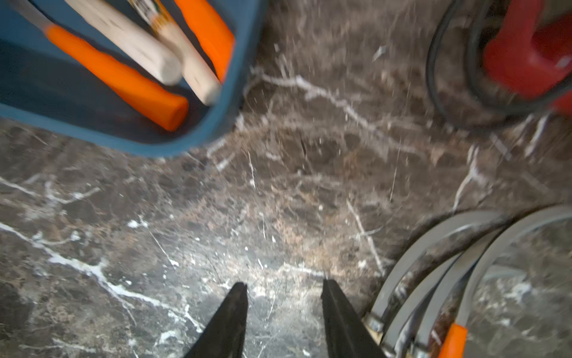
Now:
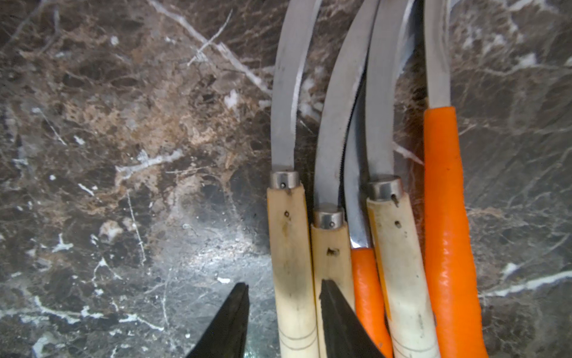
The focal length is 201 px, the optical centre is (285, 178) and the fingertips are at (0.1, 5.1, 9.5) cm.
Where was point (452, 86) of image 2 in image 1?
[468, 317]
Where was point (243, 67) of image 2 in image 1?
[375, 252]
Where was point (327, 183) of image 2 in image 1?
[393, 333]
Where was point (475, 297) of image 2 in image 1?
out of view
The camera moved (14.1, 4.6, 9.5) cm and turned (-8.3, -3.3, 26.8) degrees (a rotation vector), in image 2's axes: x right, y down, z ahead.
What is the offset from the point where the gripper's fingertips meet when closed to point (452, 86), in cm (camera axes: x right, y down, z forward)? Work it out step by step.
In image 1: (468, 317)
Lens distortion: small, but non-square pixels can throw off triangulation
Depth ≈ 10.7 cm
Right of the camera ≈ 9.0 cm
Down from the camera ≈ -4.6 cm
Offset = (right, down, depth) − fingertips = (9.0, -4.6, 10.7) − (0.1, 5.1, 9.5) = (8.9, -9.7, 1.2) cm
Would the fingertips close on that exact spot? no
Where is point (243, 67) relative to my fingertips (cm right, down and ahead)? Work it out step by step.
In image 1: (375, 252)
Lens distortion: small
Without the rotation = (375, 252) rotated by (8.3, 3.3, -26.8) degrees = (404, 173)
Disparity in x = 404 − 243 = 161 px
Pixels from centre = 404 − 285 = 119 px
Depth = (focal length × move right − pixels from centre × move ahead) ÷ disparity = (201 × 14.1 − 119 × 9.5) ÷ 161 = (2834.1 − 1130.5) ÷ 161 = 1703.6 ÷ 161 = 10.6 cm
Right of the camera ≈ -2.2 cm
Down from the camera ≈ -5.4 cm
Offset = (right, down, depth) − fingertips = (-2.2, -5.4, 10.6) − (0.1, 5.1, 9.5) = (-2.3, -10.5, 1.1) cm
Would the fingertips close on that exact spot? no
